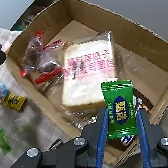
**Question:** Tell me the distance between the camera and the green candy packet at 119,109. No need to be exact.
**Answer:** ~12 cm.

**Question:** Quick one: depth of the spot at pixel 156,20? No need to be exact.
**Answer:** ~59 cm.

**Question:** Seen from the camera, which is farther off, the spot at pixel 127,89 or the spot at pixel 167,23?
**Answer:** The spot at pixel 167,23.

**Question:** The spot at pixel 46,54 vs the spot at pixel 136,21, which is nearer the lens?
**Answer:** The spot at pixel 46,54.

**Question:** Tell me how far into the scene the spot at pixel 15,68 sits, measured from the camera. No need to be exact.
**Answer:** ~25 cm.

